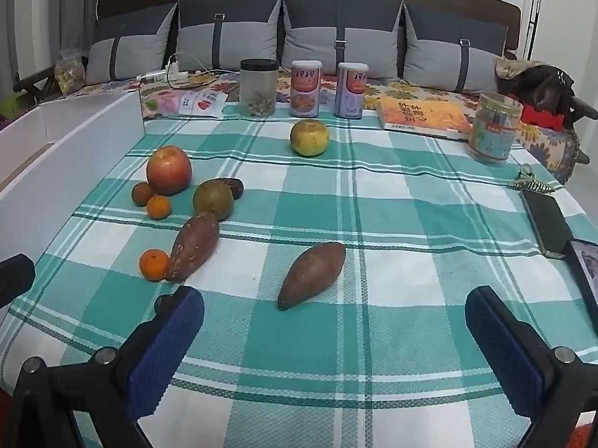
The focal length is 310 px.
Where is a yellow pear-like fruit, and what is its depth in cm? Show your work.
Location: (309, 138)
Edge pixels: (290, 137), (329, 137)
Apparent span = 329 − 290 = 39 px
True span ≈ 6.2 cm
Depth = focal length × true span / apparent span = 310 × 6.2 / 39 = 49.3 cm
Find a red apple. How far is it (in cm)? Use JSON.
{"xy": [167, 167], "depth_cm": 35.9}
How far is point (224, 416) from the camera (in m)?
0.168
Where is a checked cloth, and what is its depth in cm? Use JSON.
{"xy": [366, 394], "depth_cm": 19.6}
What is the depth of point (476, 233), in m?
0.363
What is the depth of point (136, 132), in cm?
49.6
